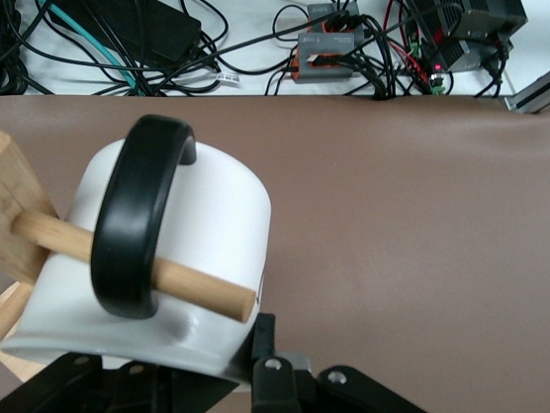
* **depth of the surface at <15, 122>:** 429 millimetres
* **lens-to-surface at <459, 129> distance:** 630 millimetres
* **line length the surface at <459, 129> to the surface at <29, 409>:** 673 millimetres
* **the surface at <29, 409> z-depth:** 92 millimetres
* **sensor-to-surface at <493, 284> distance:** 545 millimetres
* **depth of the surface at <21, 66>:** 446 millimetres
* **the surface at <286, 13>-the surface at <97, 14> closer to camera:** the surface at <97, 14>
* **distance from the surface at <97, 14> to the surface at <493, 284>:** 638 millimetres
